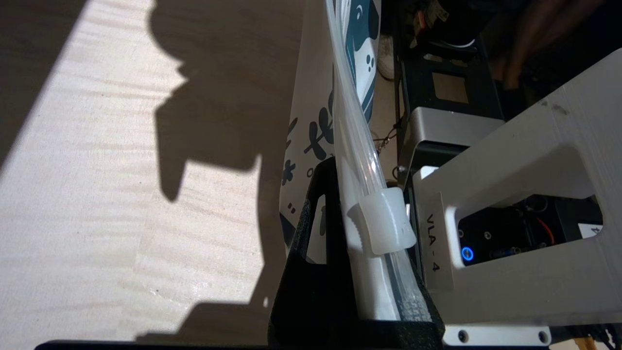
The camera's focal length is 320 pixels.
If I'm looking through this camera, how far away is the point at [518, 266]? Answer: 0.235 metres
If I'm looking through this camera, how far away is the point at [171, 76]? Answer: 0.227 metres
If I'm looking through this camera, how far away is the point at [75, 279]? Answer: 0.164 metres
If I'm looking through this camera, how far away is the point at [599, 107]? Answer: 0.189 metres
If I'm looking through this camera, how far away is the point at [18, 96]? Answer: 0.191 metres
